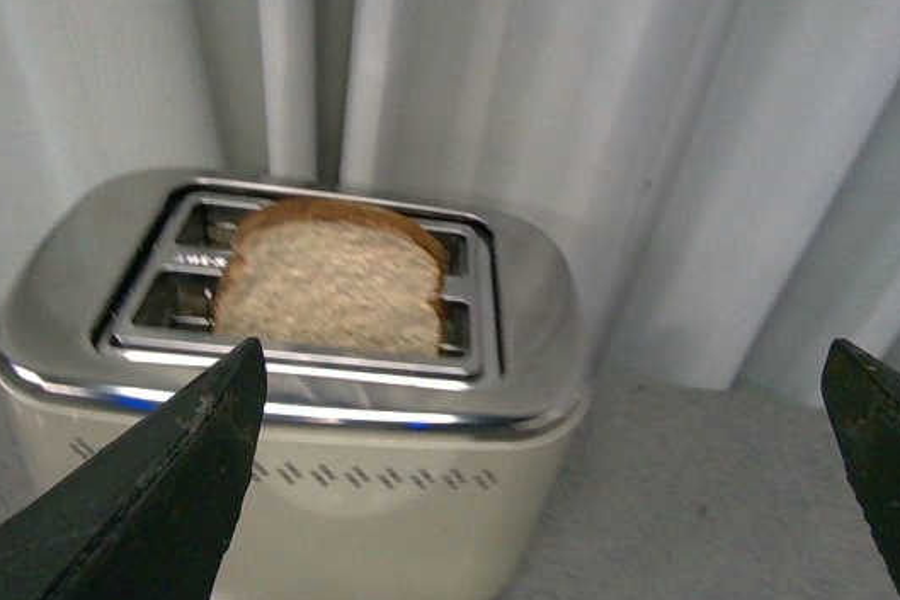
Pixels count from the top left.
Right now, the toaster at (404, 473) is 19.9cm from the gripper tips.
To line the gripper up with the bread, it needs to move 7.3cm to the left.
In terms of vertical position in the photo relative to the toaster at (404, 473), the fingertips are further up.
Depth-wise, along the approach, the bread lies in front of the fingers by 16.2cm.
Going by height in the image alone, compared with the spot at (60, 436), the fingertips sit higher.
